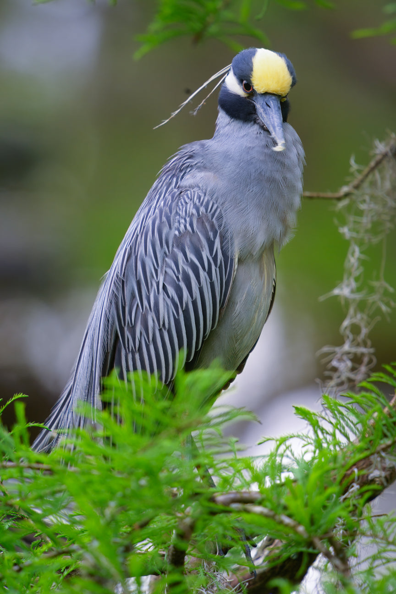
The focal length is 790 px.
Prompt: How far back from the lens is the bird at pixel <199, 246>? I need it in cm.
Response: 77.2 cm

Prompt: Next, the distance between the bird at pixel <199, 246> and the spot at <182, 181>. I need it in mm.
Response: 79 mm

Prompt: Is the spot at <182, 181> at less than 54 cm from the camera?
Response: No

